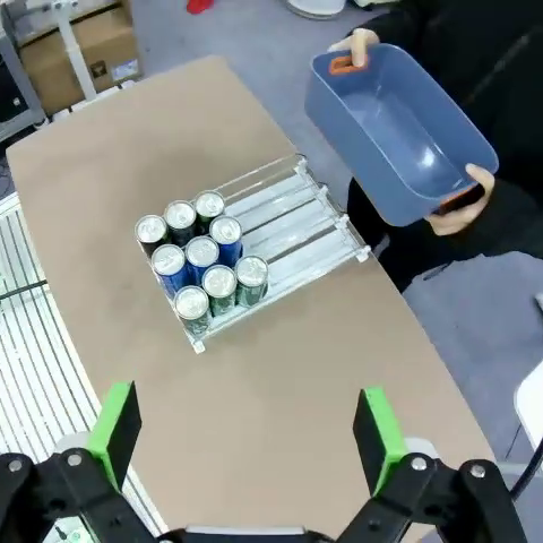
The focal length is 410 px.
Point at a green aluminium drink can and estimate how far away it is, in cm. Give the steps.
Pixel: (220, 277)
Opposite edges: (205, 290), (235, 290)
Span in pixels = 235 - 205 = 30 px
True span ≈ 4.6 cm
Depth = focal length · true span / span in pixels = 410 · 4.6 / 30 = 62.9 cm
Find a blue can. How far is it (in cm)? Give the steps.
Pixel: (169, 259)
Opposite edges: (158, 276), (185, 260)
Span in pixels = √((185 - 158)² + (276 - 260)²) = 31 px
True span ≈ 4.7 cm
Depth = focal length · true span / span in pixels = 410 · 4.7 / 31 = 62.2 cm
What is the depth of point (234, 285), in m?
0.614
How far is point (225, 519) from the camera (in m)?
0.625
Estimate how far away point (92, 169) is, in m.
0.837
